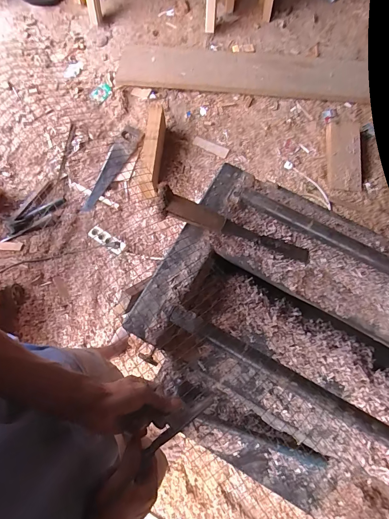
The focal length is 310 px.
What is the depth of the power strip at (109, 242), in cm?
142.2
